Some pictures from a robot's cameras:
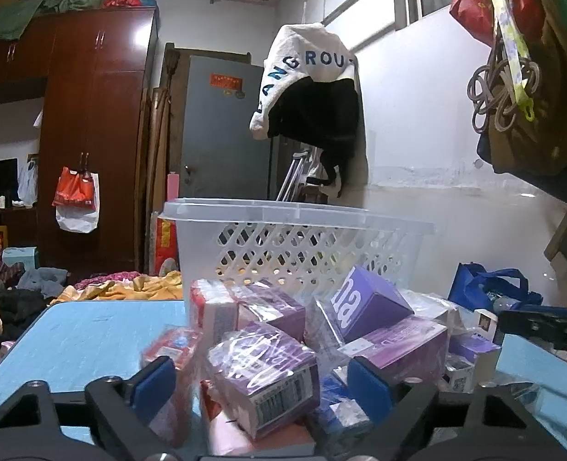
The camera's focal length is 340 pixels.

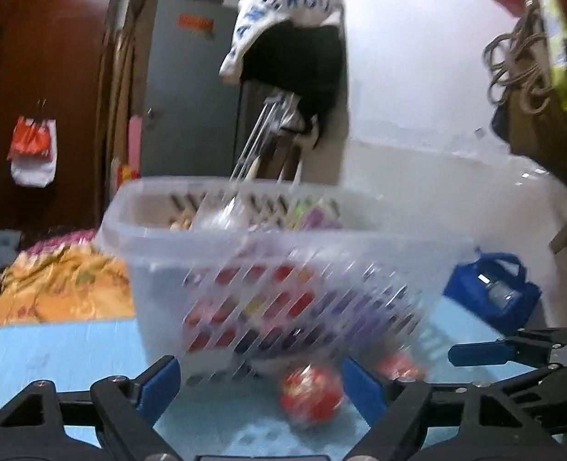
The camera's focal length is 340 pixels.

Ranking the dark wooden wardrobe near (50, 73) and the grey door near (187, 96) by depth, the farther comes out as the grey door.
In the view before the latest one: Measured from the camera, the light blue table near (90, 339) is 1 ft away.
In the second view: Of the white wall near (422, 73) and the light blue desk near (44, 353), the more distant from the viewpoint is the white wall.
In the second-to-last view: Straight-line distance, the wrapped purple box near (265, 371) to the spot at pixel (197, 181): 9 ft.
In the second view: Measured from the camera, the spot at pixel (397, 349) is 1 ft away.
